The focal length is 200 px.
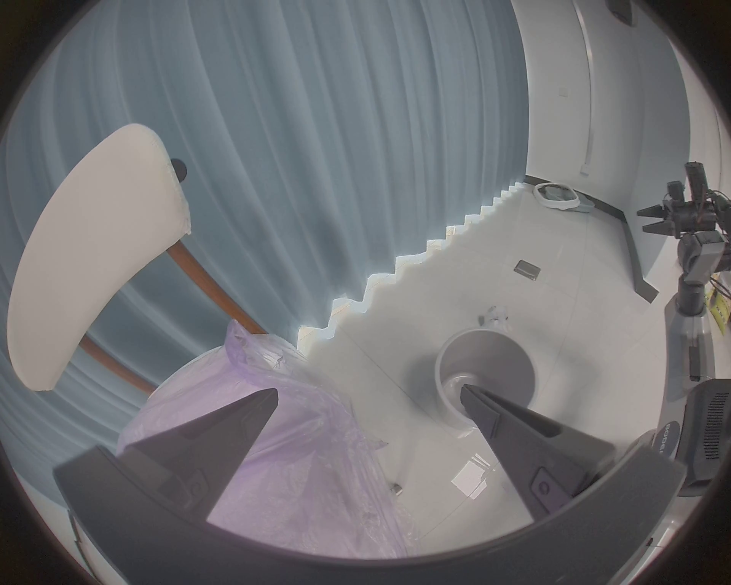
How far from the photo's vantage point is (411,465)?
43.0cm

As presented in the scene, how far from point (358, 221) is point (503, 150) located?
1265mm

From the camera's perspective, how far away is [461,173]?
36.01 inches

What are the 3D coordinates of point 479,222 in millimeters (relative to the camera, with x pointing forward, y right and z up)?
(1171, 771, 475)

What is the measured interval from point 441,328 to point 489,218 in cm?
99.0

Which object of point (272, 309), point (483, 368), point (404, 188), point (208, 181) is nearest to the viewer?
point (208, 181)

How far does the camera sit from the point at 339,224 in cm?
60.5

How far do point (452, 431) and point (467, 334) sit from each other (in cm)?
30.2

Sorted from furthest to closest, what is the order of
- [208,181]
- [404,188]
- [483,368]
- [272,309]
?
[404,188] → [272,309] → [483,368] → [208,181]

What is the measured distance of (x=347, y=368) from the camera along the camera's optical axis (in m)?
0.688

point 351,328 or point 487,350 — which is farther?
point 351,328

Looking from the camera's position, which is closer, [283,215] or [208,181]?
[208,181]

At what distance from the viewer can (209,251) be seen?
402 mm

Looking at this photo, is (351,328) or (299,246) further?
(351,328)

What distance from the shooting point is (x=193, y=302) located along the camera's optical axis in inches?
18.24

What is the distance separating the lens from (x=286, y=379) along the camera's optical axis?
0.190 m

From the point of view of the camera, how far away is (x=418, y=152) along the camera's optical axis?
658mm

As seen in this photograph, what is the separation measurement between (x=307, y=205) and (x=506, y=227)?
4.009 ft

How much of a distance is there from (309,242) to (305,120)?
38.7 centimetres

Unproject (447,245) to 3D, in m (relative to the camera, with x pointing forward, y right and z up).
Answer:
(1.067, 0.471, 0.276)

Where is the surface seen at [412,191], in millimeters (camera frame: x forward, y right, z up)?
(777, 202, 438)

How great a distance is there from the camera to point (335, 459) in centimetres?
14.8

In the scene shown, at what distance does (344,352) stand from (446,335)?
38.9 cm
